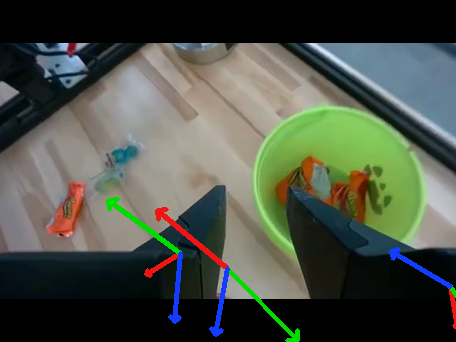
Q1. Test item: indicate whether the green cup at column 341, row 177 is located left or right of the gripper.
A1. Right

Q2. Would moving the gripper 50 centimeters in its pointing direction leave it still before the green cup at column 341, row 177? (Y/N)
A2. N

